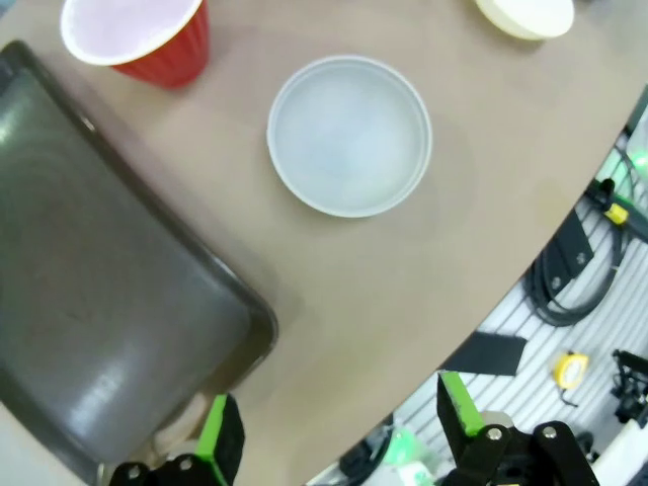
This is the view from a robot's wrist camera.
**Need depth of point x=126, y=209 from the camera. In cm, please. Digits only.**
25.5

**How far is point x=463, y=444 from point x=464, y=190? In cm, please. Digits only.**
22.7

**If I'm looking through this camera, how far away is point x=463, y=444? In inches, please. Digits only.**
3.7

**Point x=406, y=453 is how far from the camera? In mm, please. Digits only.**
483

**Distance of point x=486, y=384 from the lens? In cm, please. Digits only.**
46.9

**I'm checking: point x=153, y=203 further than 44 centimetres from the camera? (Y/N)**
N

